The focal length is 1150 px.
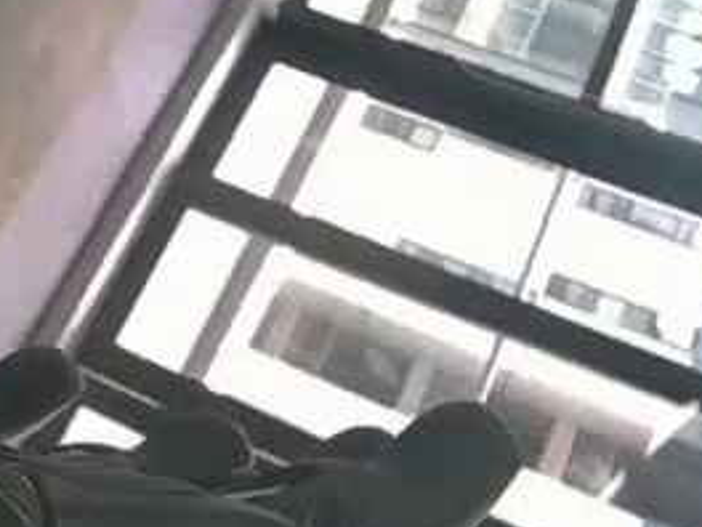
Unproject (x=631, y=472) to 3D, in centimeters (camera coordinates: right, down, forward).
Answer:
(60.0, 44.9, 265.7)

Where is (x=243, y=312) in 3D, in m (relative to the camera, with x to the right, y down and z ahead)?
(-0.272, 0.117, 2.822)

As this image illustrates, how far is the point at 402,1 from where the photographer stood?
314.2 cm

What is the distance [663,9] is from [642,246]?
69.2 cm

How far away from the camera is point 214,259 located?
2880 mm

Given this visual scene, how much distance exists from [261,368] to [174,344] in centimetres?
22.3

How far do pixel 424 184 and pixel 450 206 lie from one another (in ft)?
0.289

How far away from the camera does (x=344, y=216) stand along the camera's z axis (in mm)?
2920

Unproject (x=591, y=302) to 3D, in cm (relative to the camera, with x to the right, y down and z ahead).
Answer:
(55.5, 8.4, 281.8)

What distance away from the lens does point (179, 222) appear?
9.550ft

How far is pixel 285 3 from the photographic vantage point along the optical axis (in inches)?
121.38

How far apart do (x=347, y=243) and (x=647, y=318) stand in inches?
28.43

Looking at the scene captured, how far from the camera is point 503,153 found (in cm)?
298.6

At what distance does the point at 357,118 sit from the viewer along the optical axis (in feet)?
9.966

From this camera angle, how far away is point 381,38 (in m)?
2.999

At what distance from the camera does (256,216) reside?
9.515ft
